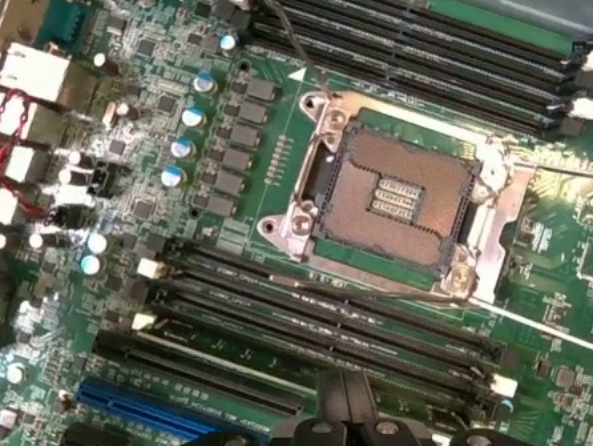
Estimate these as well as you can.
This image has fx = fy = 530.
> If you stretched a string from pixel <388, 13> straight to pixel <384, 332>, how long would it be? A rough figure will do. Tell me briefly.
Around 136 mm, point to point.
> How far is pixel <458, 105> from where the picture was taken? A rough figure will do. Answer in a sentence.
It's 219 mm away.
> What's the depth of pixel <416, 144> in this frame? A rough figure will do. Tell me briefly.
Close to 222 mm.
> How far does pixel <384, 332> lie from the point of view of this shot? A rough figure will do. Answer in a sentence.
The camera is 223 mm from pixel <384, 332>.
